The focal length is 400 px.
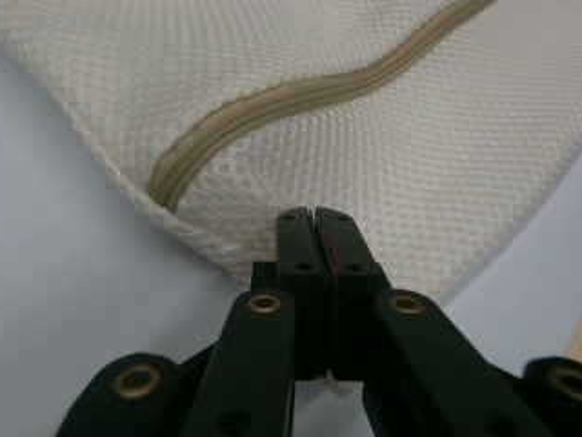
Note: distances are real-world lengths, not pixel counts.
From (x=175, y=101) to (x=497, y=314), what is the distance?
0.132 m

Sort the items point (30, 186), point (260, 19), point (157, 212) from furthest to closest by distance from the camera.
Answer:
point (260, 19), point (30, 186), point (157, 212)

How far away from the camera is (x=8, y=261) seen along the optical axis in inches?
4.52

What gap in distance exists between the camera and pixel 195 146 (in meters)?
0.102

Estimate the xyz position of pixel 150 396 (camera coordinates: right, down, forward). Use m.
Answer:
(-0.019, 0.024, 0.051)

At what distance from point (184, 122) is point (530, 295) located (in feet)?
0.470

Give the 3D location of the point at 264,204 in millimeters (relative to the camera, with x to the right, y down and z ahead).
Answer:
(-7, -4, 105)

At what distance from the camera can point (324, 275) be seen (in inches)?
3.00

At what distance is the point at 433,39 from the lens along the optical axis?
7.10 inches

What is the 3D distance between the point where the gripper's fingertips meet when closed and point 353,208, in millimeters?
20

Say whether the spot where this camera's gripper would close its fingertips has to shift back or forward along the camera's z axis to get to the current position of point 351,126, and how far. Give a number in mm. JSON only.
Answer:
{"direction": "forward", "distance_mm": 26}

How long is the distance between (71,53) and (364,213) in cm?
9.9

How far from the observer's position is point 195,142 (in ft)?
0.334

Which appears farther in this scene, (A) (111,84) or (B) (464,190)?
(B) (464,190)

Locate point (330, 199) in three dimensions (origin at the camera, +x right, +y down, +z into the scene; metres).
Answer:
(0.012, -0.006, 0.120)

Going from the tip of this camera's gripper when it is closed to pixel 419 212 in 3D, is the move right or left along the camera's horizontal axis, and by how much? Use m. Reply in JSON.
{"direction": "right", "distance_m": 0.037}

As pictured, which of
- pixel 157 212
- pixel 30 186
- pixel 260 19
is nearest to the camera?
pixel 157 212

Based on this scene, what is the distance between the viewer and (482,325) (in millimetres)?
142

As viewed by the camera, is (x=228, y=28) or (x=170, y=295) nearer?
(x=170, y=295)

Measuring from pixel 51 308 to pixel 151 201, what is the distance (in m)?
0.049

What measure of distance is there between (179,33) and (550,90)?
0.166m

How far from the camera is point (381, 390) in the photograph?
69mm

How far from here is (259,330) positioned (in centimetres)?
6.3

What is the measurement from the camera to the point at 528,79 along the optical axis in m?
0.187

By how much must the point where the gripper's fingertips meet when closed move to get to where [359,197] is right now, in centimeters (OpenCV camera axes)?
(1.7, -1.4, 1.1)

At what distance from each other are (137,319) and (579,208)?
0.601 ft

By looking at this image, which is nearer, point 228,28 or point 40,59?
point 40,59
